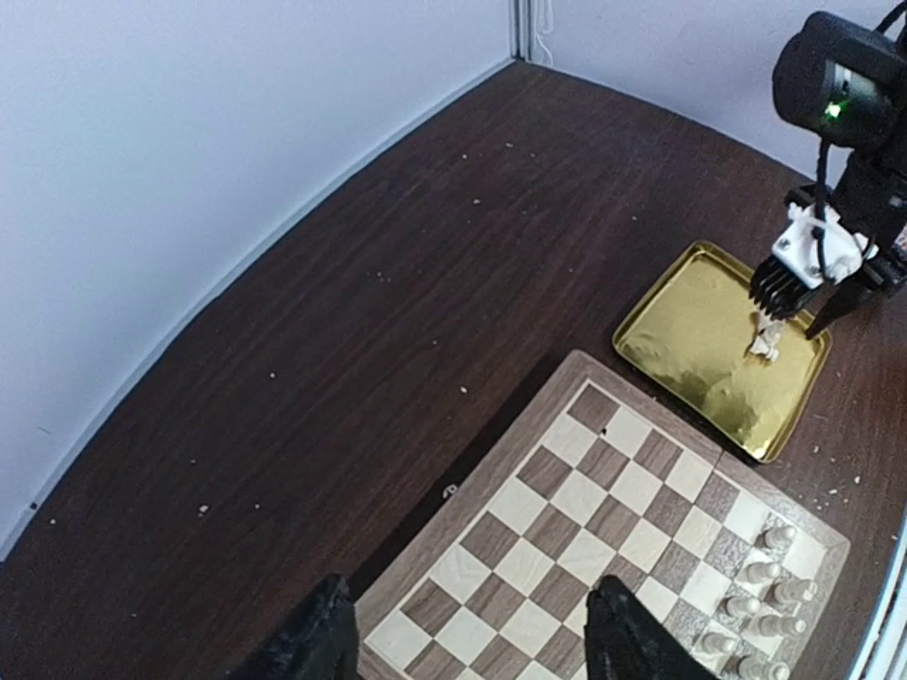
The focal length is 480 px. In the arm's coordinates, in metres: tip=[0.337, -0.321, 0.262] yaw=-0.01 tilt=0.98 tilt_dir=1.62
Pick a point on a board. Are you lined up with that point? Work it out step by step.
Board: pixel (600, 485)
Going straight down, the gripper lands at: (497, 614)
Error right in the image ≈ 0.072 m
Error up in the image ≈ 0.088 m
Image right, in the arm's axes = (cos(yaw), sin(yaw)) = (cos(-0.01), sin(-0.01)) = (1.000, -0.010)
Image up, in the arm's axes = (-sin(yaw), cos(yaw)) = (0.010, 1.000)
Move = error right * image right + error up * image up = 0.072 * (1.000, -0.010) + 0.088 * (0.010, 1.000) = (0.073, 0.087) m
Goal = tip + move = (0.337, -0.321) + (0.073, 0.087) = (0.410, -0.234) m
Length of the move = sqrt(0.073^2 + 0.087^2) = 0.114 m
Lined up (within 0.02 m)? 0.114 >= 0.02, so no
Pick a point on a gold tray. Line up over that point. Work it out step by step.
Gold tray: pixel (688, 332)
Going straight down, the gripper lands at: (497, 614)
Error right in the image ≈ 0.177 m
Error up in the image ≈ 0.228 m
Image right, in the arm's axes = (cos(yaw), sin(yaw)) = (cos(-0.01), sin(-0.01)) = (1.000, -0.010)
Image up, in the arm's axes = (-sin(yaw), cos(yaw)) = (0.010, 1.000)
Move = error right * image right + error up * image up = 0.177 * (1.000, -0.010) + 0.228 * (0.010, 1.000) = (0.179, 0.226) m
Goal = tip + move = (0.337, -0.321) + (0.179, 0.226) = (0.516, -0.095) m
Length of the move = sqrt(0.179^2 + 0.226^2) = 0.288 m
Lined up before moving (within 0.02 m)? 0.288 >= 0.02, so no
